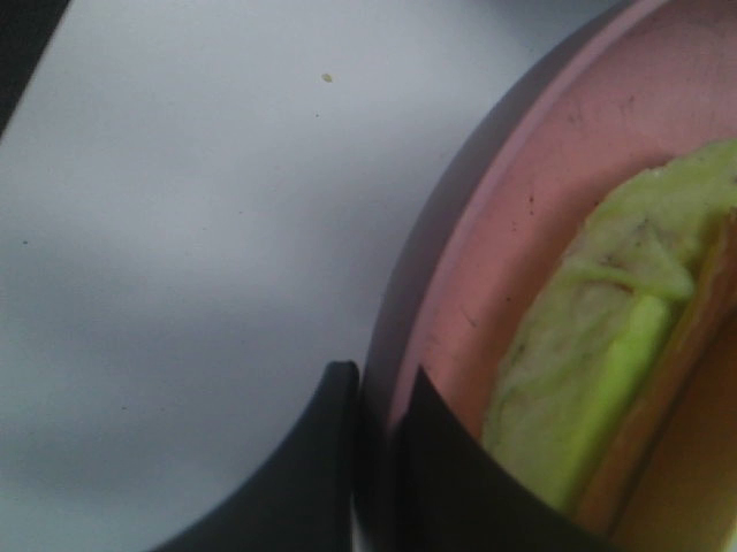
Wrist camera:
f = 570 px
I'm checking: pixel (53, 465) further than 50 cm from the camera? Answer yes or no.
no
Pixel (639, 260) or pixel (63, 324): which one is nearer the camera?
pixel (639, 260)
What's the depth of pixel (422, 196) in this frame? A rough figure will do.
roughly 27 cm
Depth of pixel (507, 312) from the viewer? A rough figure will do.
roughly 13 cm
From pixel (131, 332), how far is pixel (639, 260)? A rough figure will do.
roughly 19 cm
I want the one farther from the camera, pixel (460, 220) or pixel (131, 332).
pixel (131, 332)
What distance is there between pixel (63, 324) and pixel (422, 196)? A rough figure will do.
roughly 16 cm
